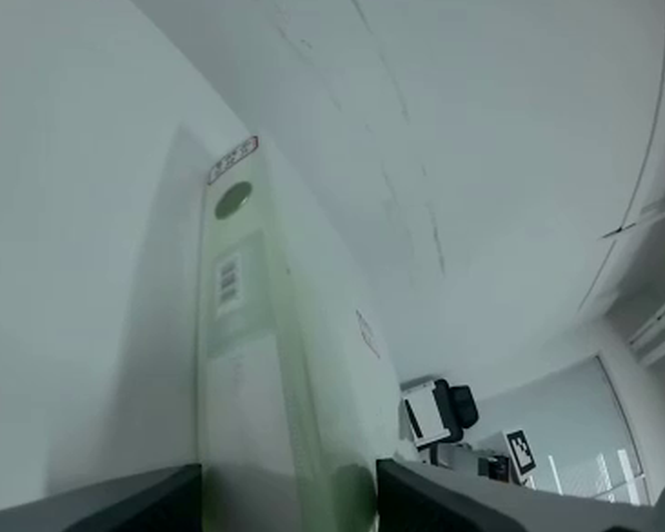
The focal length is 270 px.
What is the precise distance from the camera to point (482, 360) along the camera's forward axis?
1.863 metres

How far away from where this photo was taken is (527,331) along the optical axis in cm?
167.6

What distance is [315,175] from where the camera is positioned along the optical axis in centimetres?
71.6

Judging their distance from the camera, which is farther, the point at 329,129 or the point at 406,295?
the point at 406,295

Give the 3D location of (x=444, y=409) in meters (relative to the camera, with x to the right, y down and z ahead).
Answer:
(0.828, 0.983, 1.734)

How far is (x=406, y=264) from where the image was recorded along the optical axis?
101.9 centimetres

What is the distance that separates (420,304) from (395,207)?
1.808ft

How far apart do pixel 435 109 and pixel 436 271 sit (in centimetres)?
61.2

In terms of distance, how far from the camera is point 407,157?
72.9 cm

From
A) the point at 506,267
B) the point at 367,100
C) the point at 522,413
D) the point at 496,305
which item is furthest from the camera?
the point at 522,413

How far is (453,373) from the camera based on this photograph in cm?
194.9

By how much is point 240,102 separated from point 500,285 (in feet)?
4.168

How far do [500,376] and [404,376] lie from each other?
33.71 inches

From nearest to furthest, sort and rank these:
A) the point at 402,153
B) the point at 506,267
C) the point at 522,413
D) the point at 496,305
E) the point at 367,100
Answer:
the point at 367,100 → the point at 402,153 → the point at 506,267 → the point at 496,305 → the point at 522,413

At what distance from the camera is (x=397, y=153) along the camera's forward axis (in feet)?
2.350

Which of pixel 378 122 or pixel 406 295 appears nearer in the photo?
pixel 378 122

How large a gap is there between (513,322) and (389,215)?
1.236 metres

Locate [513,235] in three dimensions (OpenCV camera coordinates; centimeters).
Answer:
(69.6, -14.2, 100.6)

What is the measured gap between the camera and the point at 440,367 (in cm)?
182.1

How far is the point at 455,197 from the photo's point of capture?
844 mm

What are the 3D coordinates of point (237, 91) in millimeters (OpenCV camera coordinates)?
(-187, -377, 533)

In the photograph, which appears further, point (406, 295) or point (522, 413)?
point (522, 413)

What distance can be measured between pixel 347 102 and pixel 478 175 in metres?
0.452
